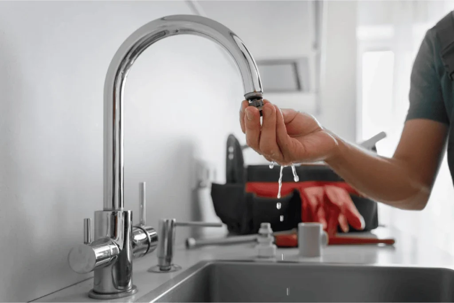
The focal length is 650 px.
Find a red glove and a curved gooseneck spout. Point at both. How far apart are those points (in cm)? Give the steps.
Red glove: pixel (319, 202), depth ≈ 130.4 cm
Curved gooseneck spout: pixel (128, 61), depth ≈ 82.4 cm
Gap across the image ≈ 37.8 cm
Depth gap = 130.4 − 82.4 = 48.0 cm
Total distance = √(gap across the image² + depth gap²) = √(37.8² + 48.0²) = 61.1 cm
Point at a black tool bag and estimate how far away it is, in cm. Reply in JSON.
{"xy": [265, 208], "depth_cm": 131.1}
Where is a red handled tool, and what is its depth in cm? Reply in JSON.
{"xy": [331, 241], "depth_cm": 126.0}
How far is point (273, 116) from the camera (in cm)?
76.2
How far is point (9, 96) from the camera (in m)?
0.766
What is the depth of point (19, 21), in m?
0.782
